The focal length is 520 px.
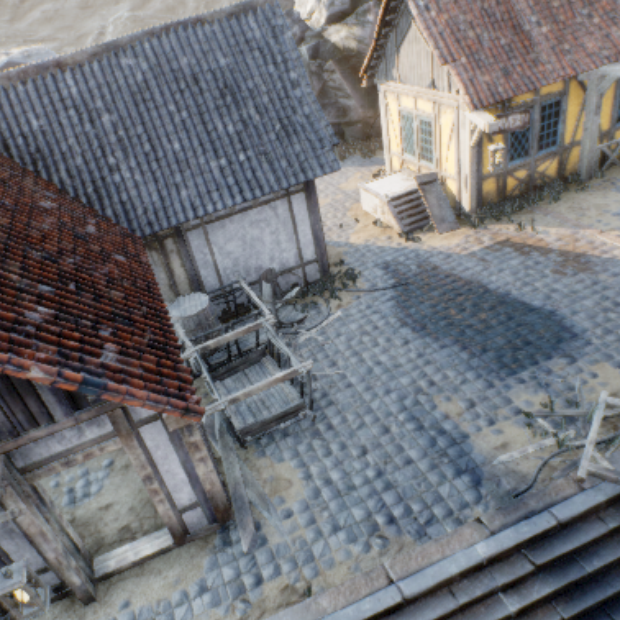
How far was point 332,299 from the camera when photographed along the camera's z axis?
1228 centimetres

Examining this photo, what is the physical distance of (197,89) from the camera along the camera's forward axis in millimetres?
10363

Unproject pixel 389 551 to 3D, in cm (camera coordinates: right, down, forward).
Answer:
(101, 321, 708)

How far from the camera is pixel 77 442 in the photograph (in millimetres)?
6066

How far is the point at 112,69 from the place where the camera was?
10.1 meters

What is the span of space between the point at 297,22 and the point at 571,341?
1631 centimetres

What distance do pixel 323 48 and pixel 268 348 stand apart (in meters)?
14.1

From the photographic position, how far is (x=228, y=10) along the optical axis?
10.7 m

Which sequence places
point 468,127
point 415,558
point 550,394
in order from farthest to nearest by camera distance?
point 468,127, point 550,394, point 415,558

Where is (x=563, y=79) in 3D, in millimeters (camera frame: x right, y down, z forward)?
(5785, -5350, 12888)

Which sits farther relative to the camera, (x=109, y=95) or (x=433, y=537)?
(x=109, y=95)

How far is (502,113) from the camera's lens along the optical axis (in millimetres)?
12641

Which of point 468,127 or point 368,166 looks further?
point 368,166

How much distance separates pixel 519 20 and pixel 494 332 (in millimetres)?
7963

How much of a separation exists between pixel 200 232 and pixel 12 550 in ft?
22.5

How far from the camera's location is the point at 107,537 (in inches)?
309

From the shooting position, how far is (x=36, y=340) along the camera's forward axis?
491 centimetres

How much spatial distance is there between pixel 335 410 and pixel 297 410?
69cm

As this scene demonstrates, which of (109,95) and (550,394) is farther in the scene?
(109,95)

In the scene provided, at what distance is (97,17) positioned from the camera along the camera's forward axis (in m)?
52.9

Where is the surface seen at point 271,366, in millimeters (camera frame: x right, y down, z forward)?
(-818, 1121, 10346)

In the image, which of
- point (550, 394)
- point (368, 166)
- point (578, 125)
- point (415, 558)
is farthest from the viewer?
point (368, 166)

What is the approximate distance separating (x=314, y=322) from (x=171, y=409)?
6.58 metres
